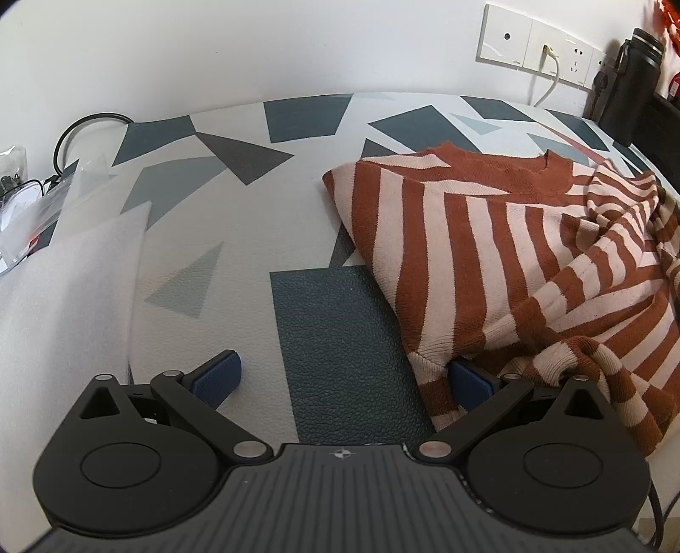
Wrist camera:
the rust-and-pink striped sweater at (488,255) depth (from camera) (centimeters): 17.4
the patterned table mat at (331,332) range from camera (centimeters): 16.2
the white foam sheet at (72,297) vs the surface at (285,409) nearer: surface at (285,409)
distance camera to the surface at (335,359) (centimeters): 15.3
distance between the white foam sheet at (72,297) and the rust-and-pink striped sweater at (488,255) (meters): 0.285
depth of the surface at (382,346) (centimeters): 15.8
